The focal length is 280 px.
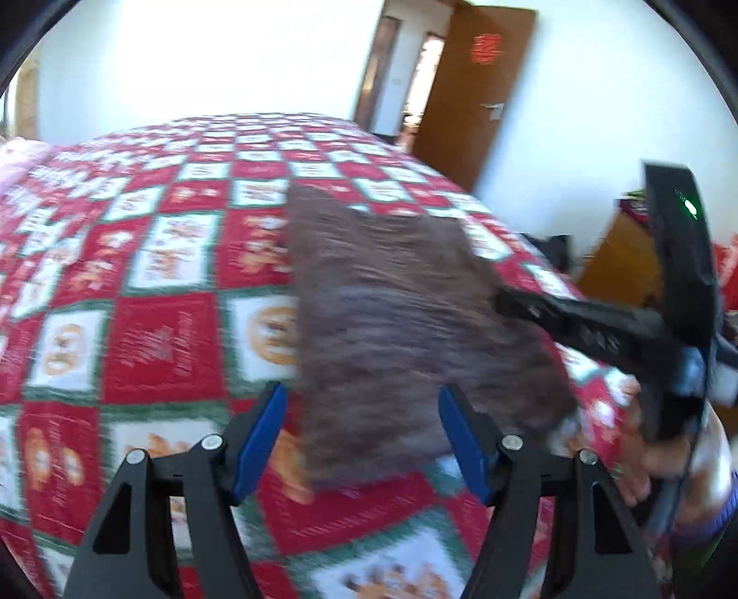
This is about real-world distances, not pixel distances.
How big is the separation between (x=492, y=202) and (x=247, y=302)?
7.549 feet

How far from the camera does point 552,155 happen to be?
4.516 ft

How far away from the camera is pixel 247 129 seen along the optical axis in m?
0.699

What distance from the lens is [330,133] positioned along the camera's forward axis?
0.730 metres

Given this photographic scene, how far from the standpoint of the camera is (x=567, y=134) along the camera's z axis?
120.2cm

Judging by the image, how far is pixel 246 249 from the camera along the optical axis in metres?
0.274

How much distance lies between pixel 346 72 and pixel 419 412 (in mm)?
2469

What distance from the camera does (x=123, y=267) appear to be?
21.8 cm

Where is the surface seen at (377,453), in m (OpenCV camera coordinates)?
(0.009, 0.077, 0.142)

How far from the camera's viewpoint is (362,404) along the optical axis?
152 millimetres

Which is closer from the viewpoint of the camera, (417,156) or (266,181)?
(266,181)

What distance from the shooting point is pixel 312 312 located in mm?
178

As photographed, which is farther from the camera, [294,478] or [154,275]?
[154,275]

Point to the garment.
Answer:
[397, 323]

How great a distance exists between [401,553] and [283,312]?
0.196 m

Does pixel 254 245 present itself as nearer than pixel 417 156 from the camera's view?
Yes

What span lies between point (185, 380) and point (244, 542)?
113 mm

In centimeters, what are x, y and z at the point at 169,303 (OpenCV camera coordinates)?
(-16.5, -0.9, 20.5)
